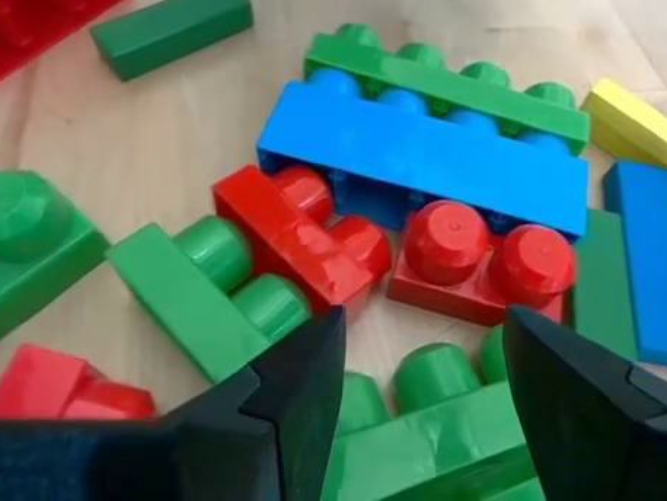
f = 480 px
Measured along the approach axis, the fingertips are short of the long blue brick @ [423, 150] by 8.9 cm.
To bring the jaws onto the long blue brick @ [423, 150] vertically in the wrist view, the gripper should travel 2.4 cm up.
